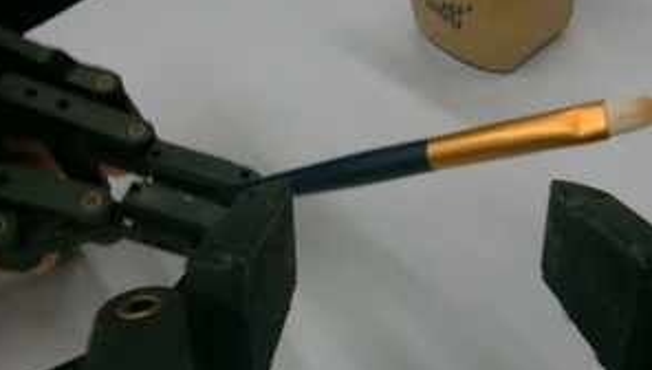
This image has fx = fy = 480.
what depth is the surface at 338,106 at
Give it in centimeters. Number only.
25.8

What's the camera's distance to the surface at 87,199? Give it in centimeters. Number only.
13.9

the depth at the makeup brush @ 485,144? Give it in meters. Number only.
0.095

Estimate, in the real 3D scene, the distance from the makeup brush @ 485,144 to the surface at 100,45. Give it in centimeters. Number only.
35.7

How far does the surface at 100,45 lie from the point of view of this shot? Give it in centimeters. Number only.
37.6

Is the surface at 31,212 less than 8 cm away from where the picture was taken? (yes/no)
no

